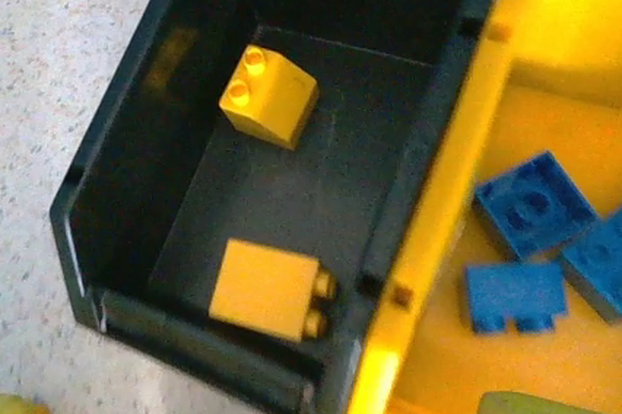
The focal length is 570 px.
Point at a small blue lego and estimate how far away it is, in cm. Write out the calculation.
Pixel: (520, 292)
Edges: (469, 299), (564, 296)
Span in the image = √((564 − 469)² + (299 − 296)²) = 95 px
Actual span ≈ 3.1 cm
Depth = focal length × actual span / span in the image = 570 × 3.1 / 95 = 18.6 cm
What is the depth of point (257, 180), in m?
0.270
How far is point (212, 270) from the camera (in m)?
0.265
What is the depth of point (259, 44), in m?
0.288
